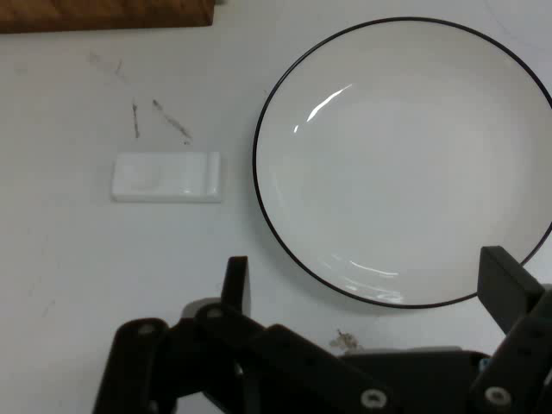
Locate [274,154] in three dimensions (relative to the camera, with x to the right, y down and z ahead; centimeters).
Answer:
(-0.1, -3.3, 32.9)

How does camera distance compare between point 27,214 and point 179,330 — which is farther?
point 27,214

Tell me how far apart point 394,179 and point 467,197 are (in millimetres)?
44

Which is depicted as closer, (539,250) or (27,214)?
(539,250)

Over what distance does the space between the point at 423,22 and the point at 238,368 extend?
0.875 feet

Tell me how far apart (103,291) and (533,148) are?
0.907ft

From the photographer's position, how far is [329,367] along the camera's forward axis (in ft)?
0.339

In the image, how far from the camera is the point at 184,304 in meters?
0.325

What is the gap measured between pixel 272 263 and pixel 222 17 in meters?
0.184

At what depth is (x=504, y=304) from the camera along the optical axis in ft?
0.531

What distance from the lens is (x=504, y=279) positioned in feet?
0.526

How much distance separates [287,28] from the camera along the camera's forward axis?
0.370m

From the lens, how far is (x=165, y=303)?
326mm

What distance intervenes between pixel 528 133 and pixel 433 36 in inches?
3.22

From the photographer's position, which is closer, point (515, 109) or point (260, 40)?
point (515, 109)

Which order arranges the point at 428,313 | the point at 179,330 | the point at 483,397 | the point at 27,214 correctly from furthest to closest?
1. the point at 27,214
2. the point at 428,313
3. the point at 179,330
4. the point at 483,397

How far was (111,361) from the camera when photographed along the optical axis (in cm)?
11.4

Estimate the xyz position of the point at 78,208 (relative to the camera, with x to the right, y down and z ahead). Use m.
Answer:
(-0.132, 0.001, 0.352)

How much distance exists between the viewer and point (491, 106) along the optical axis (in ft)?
1.062

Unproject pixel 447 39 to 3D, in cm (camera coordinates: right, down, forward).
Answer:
(10.4, -10.3, 32.2)

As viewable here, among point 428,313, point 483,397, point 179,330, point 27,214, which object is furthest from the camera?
point 27,214

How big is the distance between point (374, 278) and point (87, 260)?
18.3cm

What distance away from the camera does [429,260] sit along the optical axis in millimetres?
310
